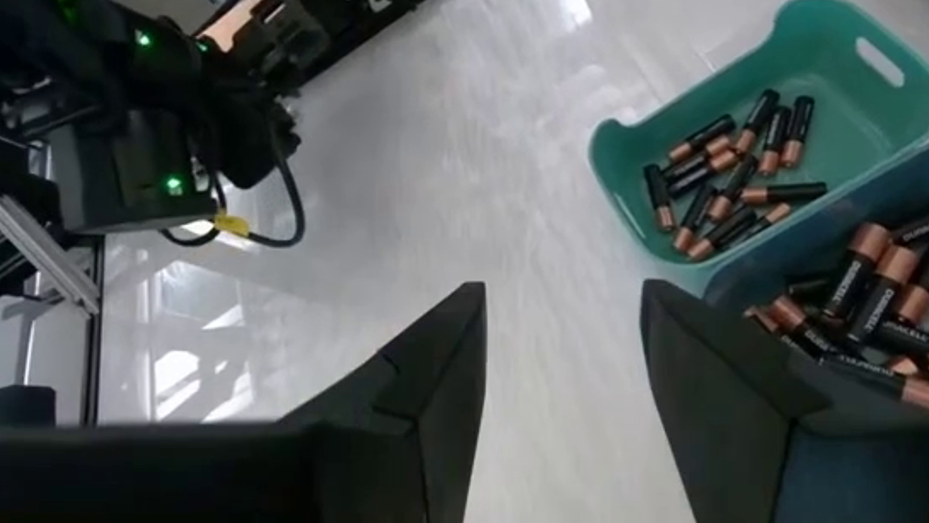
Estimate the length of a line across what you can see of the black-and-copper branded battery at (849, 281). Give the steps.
Real span ≈ 4.9 cm
Endpoints: (832, 317), (878, 226)
Span in the image = √((878 - 832)² + (317 - 226)²) = 102 px
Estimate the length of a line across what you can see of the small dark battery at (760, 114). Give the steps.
Real span ≈ 4.3 cm
Endpoints: (740, 154), (773, 90)
Span in the image = √((773 - 740)² + (154 - 90)²) = 72 px
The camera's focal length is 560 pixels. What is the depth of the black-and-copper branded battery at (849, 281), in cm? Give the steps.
Distance = focal length · real span / span in the image = 560 · 4.9 / 102 = 26.9 cm
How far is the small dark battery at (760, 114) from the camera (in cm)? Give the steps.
Distance = focal length · real span / span in the image = 560 · 4.3 / 72 = 33.4 cm
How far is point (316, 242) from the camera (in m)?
0.46
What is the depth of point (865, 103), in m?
0.30
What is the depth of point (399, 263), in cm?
41.3
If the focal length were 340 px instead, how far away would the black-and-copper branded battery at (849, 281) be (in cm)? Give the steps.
Distance = focal length · real span / span in the image = 340 · 4.9 / 102 = 16.3 cm
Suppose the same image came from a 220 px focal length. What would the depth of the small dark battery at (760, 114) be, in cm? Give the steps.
Distance = focal length · real span / span in the image = 220 · 4.3 / 72 = 13.1 cm
